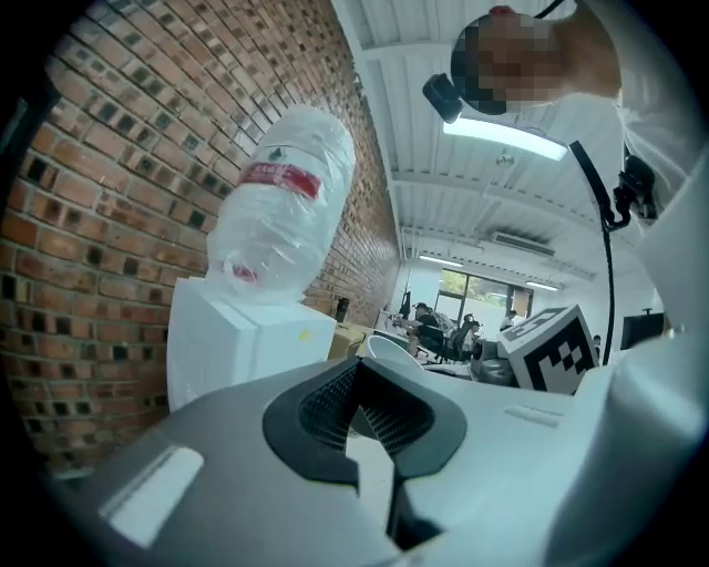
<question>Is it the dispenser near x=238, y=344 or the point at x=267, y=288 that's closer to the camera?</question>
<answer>The dispenser near x=238, y=344.</answer>
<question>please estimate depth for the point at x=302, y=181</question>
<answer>273 millimetres.</answer>
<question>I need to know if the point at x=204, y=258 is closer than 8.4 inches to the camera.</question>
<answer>Nope.</answer>
